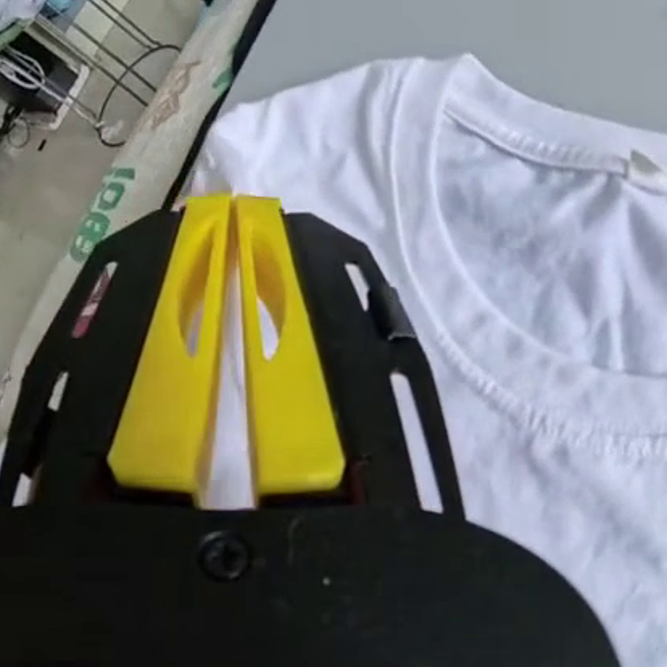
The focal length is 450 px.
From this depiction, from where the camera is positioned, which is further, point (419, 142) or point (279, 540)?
point (419, 142)

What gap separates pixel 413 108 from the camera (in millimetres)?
212

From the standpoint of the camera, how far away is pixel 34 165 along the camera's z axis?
5.123 feet

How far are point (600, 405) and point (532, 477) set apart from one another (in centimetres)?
3.7

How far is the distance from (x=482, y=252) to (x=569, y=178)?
0.05 m

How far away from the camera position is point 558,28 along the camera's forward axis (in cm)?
20.8

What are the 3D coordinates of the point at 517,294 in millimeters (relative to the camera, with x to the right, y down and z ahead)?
(78, -13, 187)

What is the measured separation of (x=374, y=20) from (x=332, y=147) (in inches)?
4.88

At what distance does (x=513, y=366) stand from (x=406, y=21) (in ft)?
0.75

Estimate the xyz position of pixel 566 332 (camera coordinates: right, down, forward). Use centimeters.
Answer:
(9.4, 0.4, 17.6)

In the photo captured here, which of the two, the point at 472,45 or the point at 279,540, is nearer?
the point at 279,540

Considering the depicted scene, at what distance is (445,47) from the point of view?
0.24 m

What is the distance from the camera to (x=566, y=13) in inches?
8.14

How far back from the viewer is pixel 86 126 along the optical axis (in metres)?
1.43

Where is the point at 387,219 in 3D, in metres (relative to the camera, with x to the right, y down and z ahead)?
(0.027, -0.053, 0.216)

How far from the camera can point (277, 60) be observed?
0.30 meters

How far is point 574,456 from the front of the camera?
0.17 meters

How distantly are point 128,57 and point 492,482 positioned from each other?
186.8cm

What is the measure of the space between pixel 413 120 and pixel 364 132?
0.03 m

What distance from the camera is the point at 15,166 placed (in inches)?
65.08
